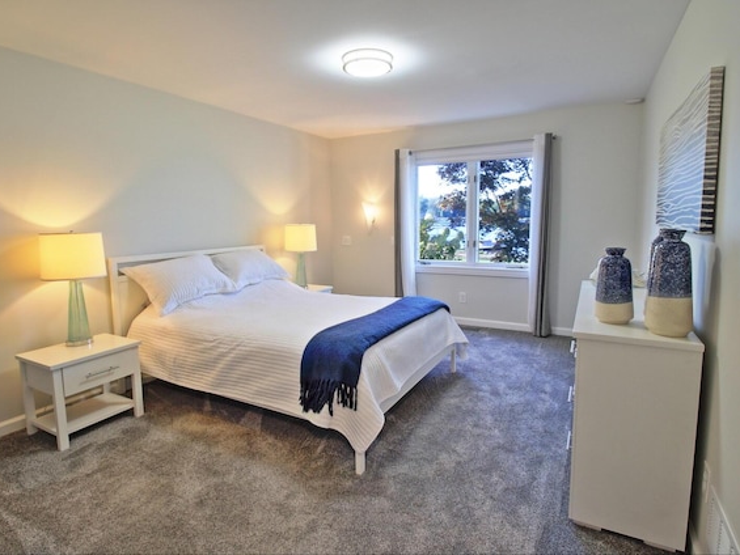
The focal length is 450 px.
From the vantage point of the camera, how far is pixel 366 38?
268 centimetres

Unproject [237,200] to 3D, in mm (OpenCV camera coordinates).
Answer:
(-1302, -753, 4406)

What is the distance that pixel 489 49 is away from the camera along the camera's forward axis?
2853 mm

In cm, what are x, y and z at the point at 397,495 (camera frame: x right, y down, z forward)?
(13, 103, 212)

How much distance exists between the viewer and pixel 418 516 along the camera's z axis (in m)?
1.98

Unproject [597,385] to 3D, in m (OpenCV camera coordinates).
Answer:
(0.90, 0.43, 1.81)

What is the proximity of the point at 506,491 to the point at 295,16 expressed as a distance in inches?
103

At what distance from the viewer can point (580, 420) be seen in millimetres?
1845

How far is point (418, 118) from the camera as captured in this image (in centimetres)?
476

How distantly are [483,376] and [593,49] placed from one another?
244 centimetres

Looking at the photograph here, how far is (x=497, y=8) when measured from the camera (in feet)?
7.64

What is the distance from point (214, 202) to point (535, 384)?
3.18 m

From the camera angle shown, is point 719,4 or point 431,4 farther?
point 431,4

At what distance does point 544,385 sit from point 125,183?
354cm

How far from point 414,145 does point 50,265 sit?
3.88m

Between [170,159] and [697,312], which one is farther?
[170,159]

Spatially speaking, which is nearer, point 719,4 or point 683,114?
point 719,4

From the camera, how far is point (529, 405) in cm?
312

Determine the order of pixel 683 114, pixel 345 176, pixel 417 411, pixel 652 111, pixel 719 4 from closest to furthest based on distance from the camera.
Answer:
pixel 719 4
pixel 683 114
pixel 417 411
pixel 652 111
pixel 345 176

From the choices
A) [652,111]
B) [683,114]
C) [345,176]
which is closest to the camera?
[683,114]

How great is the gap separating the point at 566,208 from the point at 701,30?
8.60 ft

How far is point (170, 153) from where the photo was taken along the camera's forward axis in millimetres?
3730

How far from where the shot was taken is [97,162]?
319 centimetres
